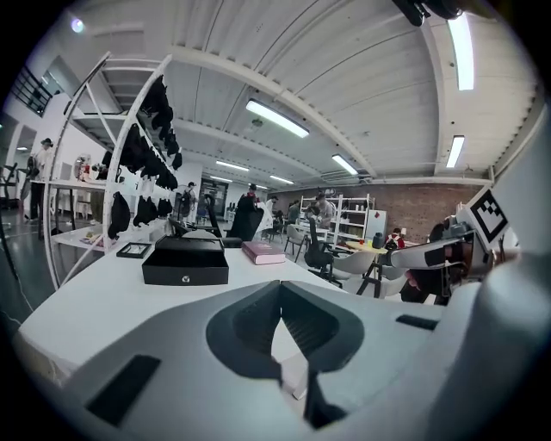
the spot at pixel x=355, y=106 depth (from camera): 1.55 meters
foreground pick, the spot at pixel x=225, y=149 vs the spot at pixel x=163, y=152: The spot at pixel x=163, y=152
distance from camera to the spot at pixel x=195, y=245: 0.43 meters
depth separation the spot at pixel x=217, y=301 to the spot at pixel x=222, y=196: 4.41 meters
